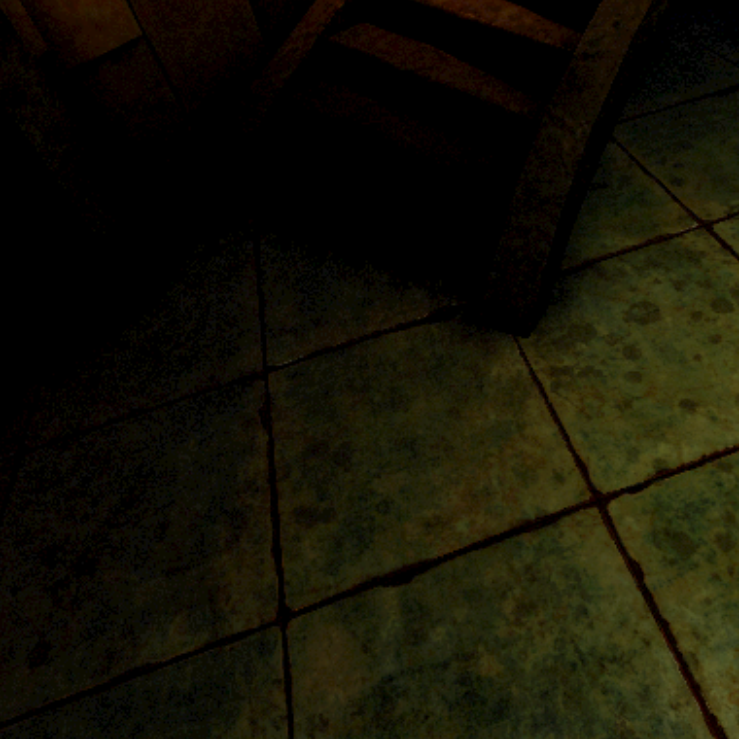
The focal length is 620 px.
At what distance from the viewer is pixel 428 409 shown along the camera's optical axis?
103 inches

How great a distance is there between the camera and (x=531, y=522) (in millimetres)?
2200

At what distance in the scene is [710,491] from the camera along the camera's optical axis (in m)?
2.07

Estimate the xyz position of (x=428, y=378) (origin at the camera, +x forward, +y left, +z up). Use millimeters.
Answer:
(2720, -268, -23)

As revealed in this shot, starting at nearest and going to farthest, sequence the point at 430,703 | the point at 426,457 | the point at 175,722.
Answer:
1. the point at 430,703
2. the point at 175,722
3. the point at 426,457

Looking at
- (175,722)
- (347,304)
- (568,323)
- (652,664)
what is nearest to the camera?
(652,664)

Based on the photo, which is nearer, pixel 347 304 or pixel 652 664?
pixel 652 664

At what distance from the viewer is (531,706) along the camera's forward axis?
6.18 feet

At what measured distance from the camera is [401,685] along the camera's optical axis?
6.65 feet

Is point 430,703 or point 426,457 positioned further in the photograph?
point 426,457

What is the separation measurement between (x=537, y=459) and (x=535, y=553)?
1.13 ft

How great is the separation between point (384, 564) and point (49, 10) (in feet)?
10.4

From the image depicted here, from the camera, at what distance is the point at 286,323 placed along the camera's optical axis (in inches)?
126

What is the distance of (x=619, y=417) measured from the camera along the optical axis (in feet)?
7.67

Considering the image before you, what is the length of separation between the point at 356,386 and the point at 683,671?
157 centimetres

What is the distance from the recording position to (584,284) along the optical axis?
2.81 m

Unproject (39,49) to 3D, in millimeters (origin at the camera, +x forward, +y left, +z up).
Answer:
(3204, 1668, 1648)

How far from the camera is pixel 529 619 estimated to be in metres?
2.02

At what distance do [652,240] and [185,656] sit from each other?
101 inches

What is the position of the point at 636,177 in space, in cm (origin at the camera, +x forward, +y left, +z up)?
(319, -149, 107)

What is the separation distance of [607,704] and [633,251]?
191 cm

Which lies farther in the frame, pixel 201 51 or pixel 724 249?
pixel 201 51

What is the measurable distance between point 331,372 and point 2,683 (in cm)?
150
